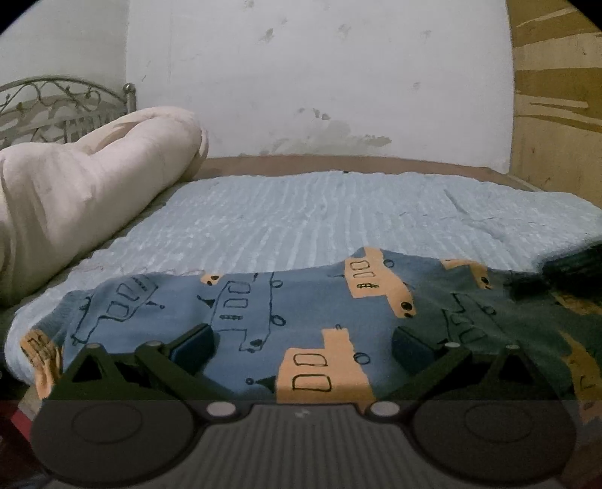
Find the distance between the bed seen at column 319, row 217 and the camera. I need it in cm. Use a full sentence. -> Looking through the camera, the bed seen at column 319, row 217 is about 38.8 centimeters away.
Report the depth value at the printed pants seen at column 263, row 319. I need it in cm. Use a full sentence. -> The printed pants seen at column 263, row 319 lies at roughly 17.0 centimeters from the camera.
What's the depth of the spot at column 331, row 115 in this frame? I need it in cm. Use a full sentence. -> From where the picture was taken, the spot at column 331, row 115 is about 130.8 centimeters away.
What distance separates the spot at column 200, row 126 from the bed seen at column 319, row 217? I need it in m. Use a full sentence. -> The Euclidean distance from the spot at column 200, row 126 to the bed seen at column 319, row 217 measures 0.669 meters.
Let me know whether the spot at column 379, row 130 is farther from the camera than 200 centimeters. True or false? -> False.
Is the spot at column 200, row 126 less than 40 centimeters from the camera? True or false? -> False.
